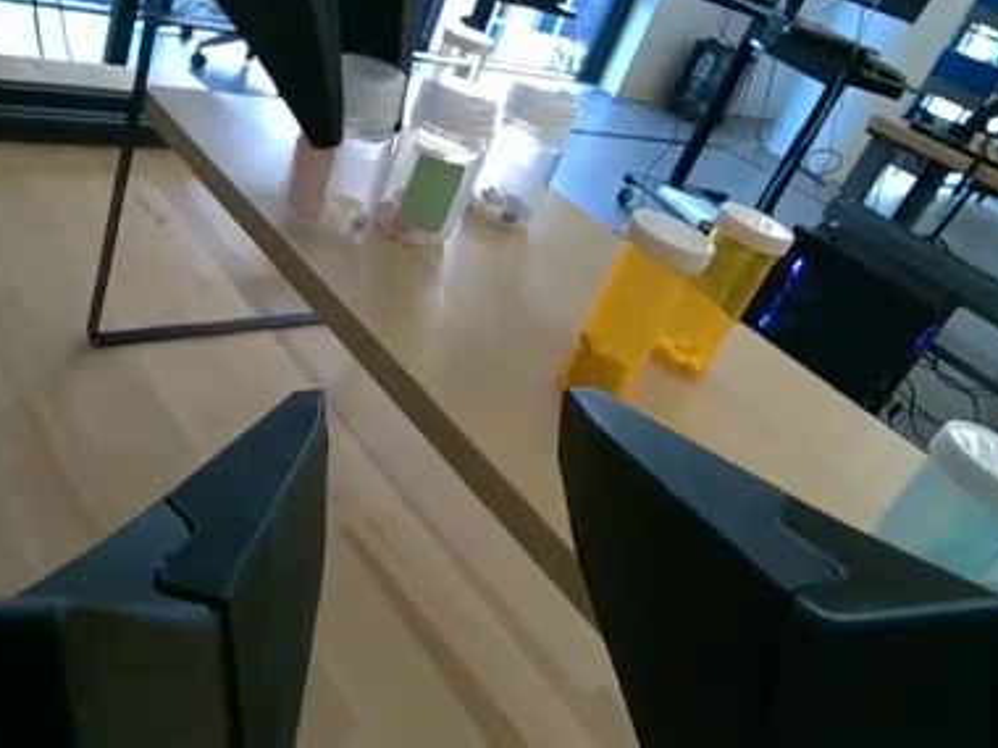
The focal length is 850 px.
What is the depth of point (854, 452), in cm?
31.1
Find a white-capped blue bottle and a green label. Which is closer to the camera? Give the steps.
White-capped blue bottle: pixel (980, 494), depth ≈ 18.8 cm
Green label: pixel (439, 179), depth ≈ 32.5 cm
Compare the depths: 18.8 < 32.5
Closer to the camera: white-capped blue bottle
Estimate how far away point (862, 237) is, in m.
2.578
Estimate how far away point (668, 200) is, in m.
3.548
